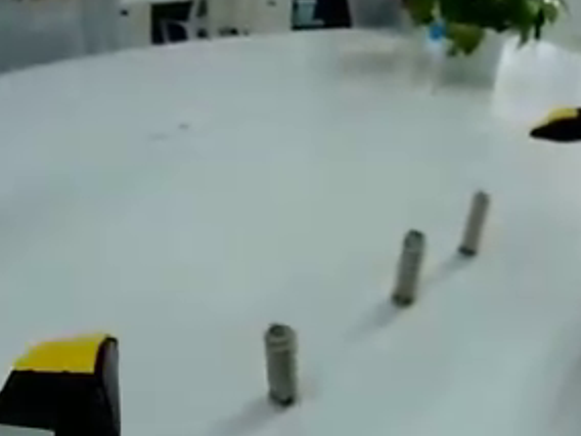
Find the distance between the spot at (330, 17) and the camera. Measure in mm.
approx. 1596 mm

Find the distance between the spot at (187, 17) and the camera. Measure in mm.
approx. 2769 mm

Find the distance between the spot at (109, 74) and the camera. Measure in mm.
approx. 835 mm

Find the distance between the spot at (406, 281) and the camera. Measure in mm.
approx. 286 mm

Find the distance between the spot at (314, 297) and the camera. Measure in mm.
approx. 305 mm

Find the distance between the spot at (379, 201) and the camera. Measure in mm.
approx. 419 mm

